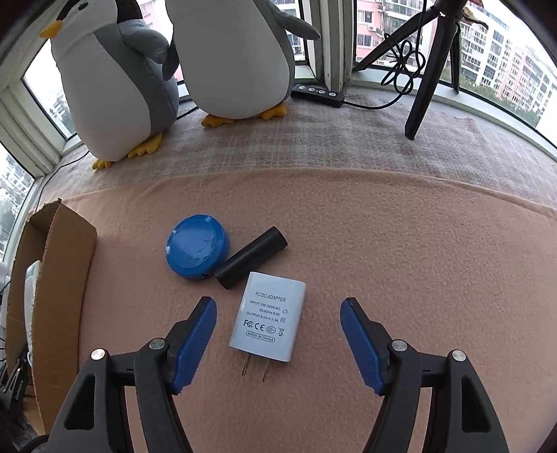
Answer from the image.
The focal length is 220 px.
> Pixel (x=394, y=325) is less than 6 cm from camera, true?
no
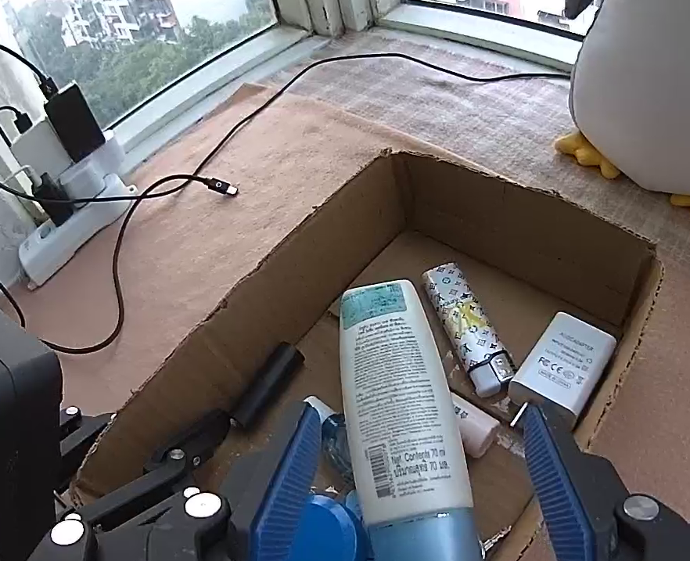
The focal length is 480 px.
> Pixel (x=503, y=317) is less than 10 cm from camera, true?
no
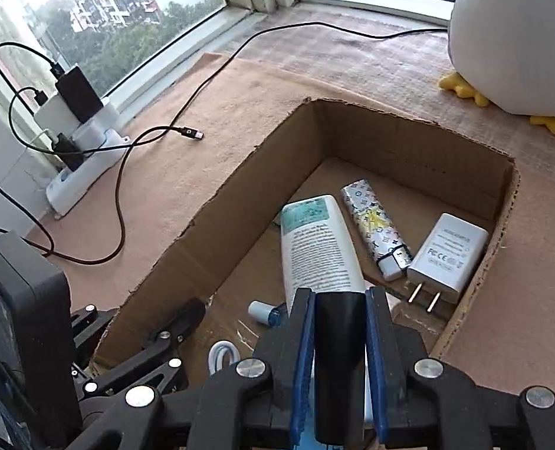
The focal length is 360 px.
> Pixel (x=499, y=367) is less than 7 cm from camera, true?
no
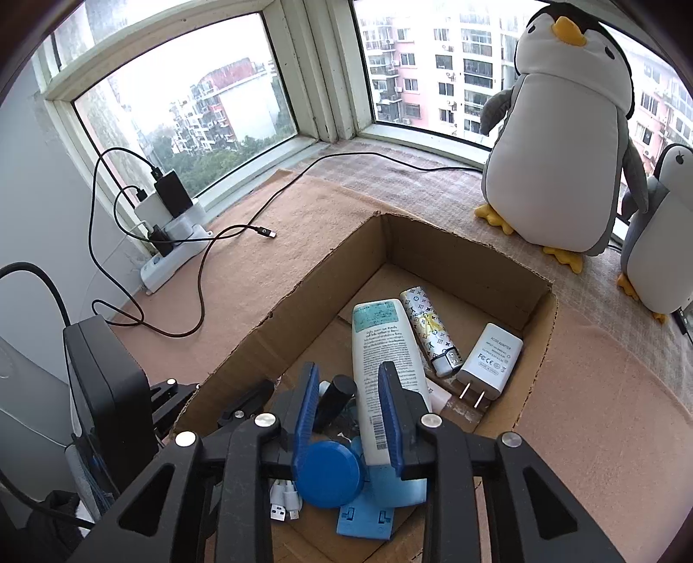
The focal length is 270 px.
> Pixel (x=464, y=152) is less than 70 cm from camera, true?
yes
